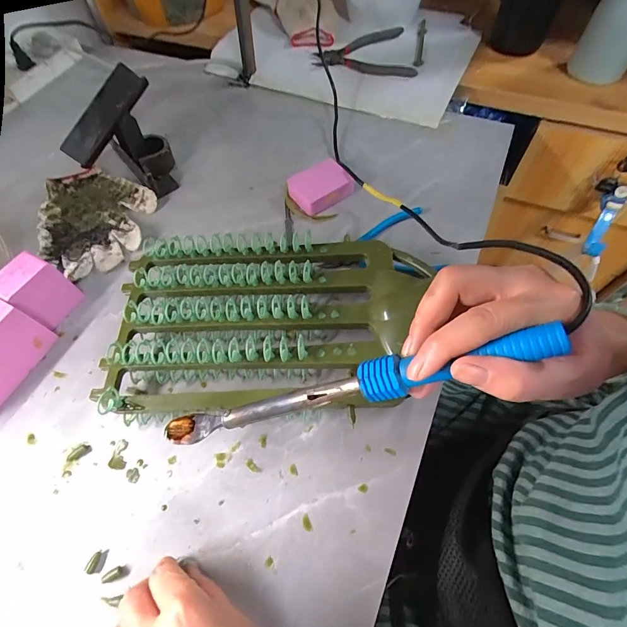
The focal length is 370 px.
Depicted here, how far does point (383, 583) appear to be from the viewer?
29.0 centimetres

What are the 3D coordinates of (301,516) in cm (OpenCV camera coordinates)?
(-1.0, 17.3, 31.3)

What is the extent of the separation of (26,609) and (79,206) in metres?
0.453

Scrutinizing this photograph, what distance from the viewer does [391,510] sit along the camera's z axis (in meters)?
0.310

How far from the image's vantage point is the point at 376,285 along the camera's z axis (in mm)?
364

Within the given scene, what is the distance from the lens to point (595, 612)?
23.8cm

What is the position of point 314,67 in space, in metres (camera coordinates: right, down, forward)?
(0.002, -0.439, 0.656)

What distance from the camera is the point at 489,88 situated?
60.2 centimetres

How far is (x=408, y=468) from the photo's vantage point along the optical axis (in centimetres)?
32.5

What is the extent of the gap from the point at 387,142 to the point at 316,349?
1.226 feet

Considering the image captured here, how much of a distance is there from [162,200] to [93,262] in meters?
0.129

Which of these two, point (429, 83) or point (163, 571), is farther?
point (429, 83)

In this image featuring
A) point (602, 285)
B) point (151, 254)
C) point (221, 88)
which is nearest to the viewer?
point (151, 254)

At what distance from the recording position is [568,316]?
0.185 metres

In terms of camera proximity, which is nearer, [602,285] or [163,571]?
[163,571]

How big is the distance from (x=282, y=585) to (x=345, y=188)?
0.428 metres

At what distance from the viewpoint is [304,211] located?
19.34 inches

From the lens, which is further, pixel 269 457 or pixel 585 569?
pixel 269 457

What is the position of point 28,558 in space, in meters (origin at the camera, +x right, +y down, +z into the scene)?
(-0.239, 0.206, 0.308)

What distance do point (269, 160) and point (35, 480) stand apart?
0.495 meters

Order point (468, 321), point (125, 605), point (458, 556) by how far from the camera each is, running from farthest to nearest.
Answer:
point (458, 556) > point (125, 605) > point (468, 321)

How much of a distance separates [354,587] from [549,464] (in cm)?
19.3

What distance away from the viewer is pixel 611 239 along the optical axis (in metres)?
0.728
